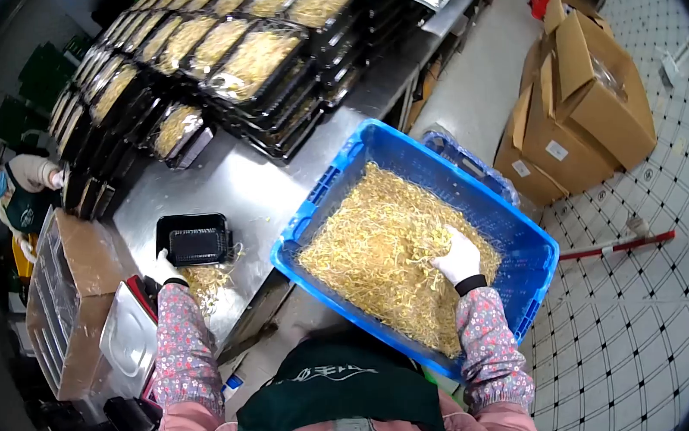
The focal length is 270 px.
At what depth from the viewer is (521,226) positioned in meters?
0.548

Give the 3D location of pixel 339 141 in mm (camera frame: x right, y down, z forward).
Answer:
(-12, -191, 665)

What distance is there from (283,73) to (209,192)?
0.412 metres

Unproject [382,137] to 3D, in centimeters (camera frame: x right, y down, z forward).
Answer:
(9.1, -18.4, 60.6)

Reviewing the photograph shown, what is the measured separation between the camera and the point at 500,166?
1.400 meters

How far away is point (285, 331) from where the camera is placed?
4.444 ft

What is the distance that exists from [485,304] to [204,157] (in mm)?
790

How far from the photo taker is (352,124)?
675mm

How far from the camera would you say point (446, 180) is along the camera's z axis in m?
0.594

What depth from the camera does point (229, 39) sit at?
15.93 inches

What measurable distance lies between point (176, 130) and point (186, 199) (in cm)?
20.1

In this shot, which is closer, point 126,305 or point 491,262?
point 126,305

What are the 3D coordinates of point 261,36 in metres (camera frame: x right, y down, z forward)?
(-0.143, -0.317, 0.373)

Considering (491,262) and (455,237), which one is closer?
(455,237)

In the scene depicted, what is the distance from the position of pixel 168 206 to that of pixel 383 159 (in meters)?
0.651

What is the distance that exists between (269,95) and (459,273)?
0.476 m

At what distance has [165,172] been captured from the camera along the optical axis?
70.1 cm

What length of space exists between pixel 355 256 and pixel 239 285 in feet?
0.966

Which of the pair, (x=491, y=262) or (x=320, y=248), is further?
(x=491, y=262)

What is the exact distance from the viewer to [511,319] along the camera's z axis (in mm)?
518

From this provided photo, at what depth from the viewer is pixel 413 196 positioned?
0.714 meters
